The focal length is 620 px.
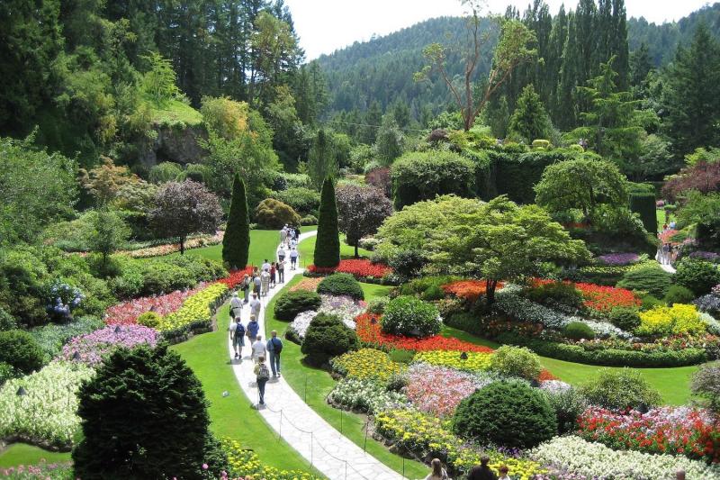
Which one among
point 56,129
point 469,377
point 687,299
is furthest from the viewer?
point 56,129

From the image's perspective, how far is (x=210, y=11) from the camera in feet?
228

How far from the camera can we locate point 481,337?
73.3 feet

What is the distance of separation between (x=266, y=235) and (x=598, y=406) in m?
29.9

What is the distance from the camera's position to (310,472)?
12.2 metres

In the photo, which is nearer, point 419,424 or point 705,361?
point 419,424

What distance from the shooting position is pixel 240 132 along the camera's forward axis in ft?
177

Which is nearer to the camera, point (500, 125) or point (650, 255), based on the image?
point (650, 255)

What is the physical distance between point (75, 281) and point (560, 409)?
17.5 metres

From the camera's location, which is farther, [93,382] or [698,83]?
[698,83]

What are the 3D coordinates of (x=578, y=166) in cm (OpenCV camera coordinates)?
(1114, -377, 3147)

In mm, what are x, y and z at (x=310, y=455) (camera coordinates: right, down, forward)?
(-1049, 4518, 12953)

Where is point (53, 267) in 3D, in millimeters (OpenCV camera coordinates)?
(-11477, 1045, 23094)

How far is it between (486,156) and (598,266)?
15229mm

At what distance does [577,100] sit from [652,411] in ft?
192

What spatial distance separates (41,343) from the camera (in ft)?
59.6

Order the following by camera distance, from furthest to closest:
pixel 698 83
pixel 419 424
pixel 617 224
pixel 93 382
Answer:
pixel 698 83 > pixel 617 224 > pixel 419 424 > pixel 93 382

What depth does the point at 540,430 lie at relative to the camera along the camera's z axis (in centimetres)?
1300

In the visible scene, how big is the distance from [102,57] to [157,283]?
102 feet

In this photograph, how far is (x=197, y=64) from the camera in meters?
65.3

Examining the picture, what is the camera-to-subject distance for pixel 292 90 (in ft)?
250

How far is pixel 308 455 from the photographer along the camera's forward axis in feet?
42.5

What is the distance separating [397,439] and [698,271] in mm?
17704
